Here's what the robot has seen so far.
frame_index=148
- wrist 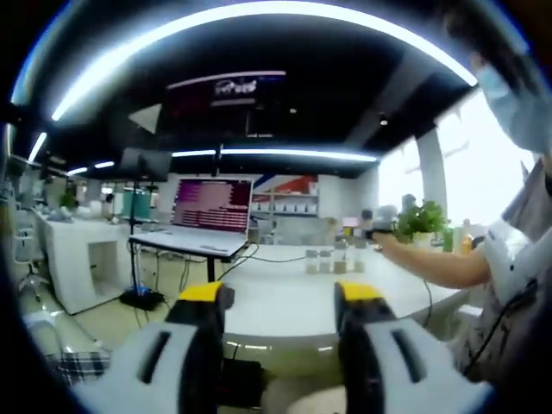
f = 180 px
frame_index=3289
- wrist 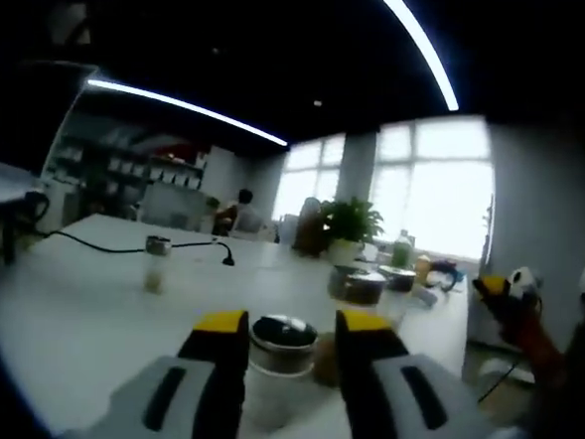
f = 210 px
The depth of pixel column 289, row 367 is 0.10 meters.
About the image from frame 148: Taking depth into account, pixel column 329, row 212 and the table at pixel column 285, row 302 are 5.27 meters apart.
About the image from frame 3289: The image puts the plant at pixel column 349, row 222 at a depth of 1.04 meters.
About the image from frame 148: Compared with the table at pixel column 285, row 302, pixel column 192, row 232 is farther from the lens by 0.26 meters.
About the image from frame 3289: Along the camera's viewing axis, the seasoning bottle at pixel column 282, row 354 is 0.10 meters out.
